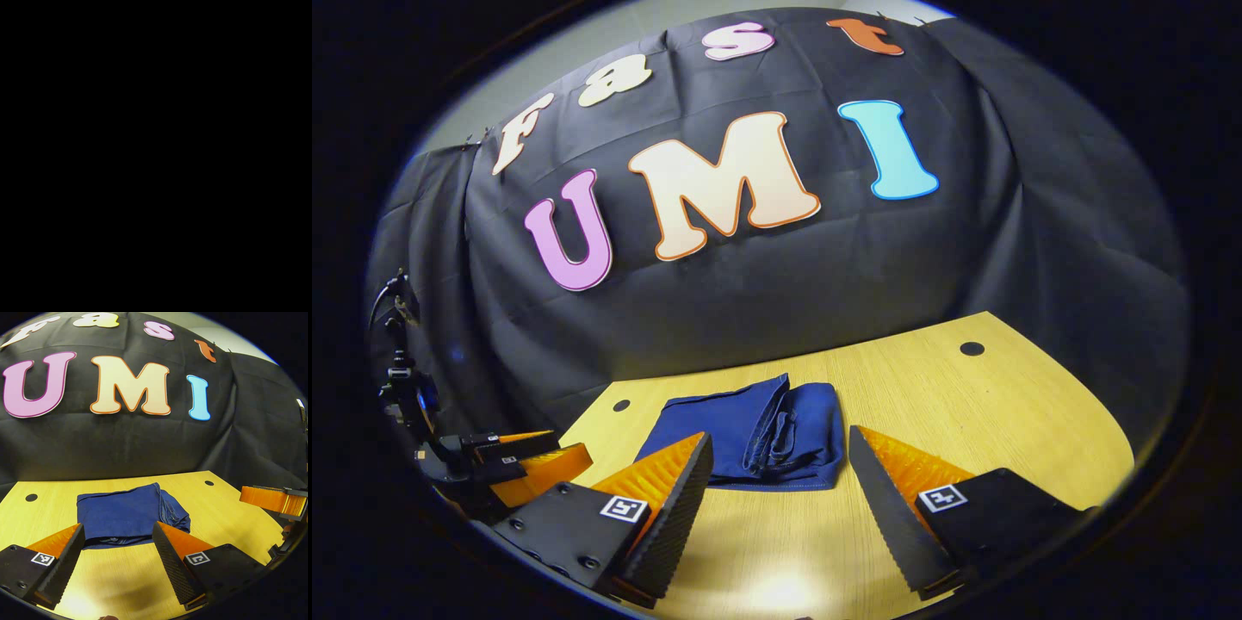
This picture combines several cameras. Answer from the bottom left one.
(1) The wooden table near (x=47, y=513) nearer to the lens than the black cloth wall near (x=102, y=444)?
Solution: yes
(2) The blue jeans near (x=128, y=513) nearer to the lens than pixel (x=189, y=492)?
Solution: yes
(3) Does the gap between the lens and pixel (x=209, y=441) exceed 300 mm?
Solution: yes
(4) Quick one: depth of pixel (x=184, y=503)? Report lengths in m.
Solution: approx. 0.499 m
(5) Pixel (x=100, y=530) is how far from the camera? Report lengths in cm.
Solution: approx. 29.0 cm
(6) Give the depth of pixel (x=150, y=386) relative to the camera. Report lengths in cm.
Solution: approx. 43.8 cm
